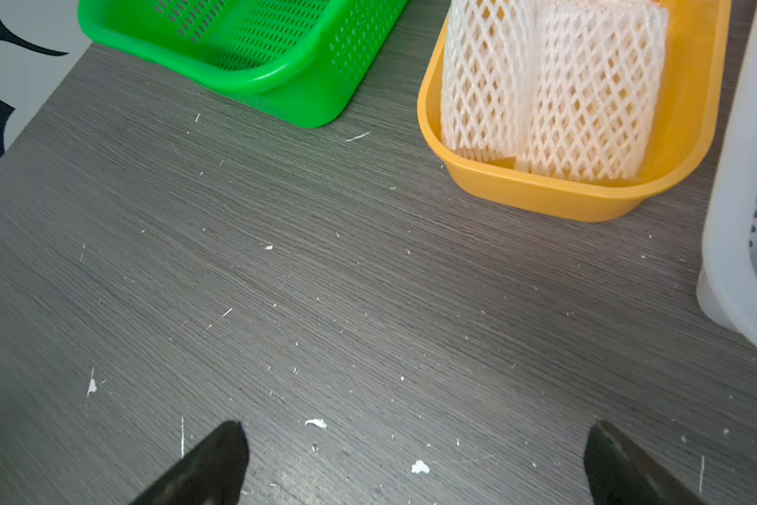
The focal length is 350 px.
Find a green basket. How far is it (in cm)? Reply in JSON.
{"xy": [181, 6], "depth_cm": 35.9}
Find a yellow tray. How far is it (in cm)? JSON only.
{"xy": [698, 2], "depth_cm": 23.2}
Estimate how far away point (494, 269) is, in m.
0.25
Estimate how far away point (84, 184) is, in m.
0.38
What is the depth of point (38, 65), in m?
0.48
